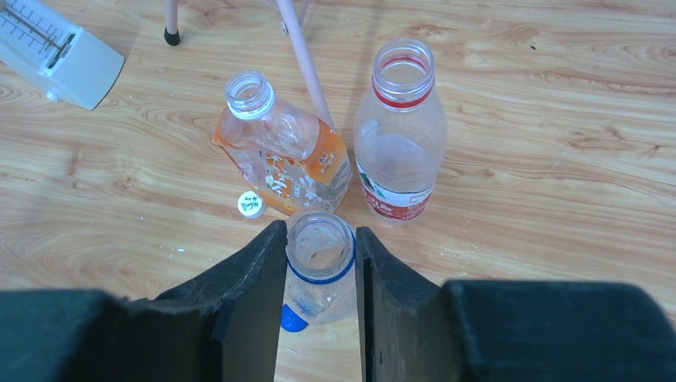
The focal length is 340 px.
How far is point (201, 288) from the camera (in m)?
0.078
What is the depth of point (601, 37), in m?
0.402
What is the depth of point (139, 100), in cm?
47.0
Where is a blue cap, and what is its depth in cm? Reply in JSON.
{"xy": [292, 324], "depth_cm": 33.5}
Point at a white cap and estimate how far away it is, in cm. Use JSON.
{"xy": [252, 206], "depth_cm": 38.2}
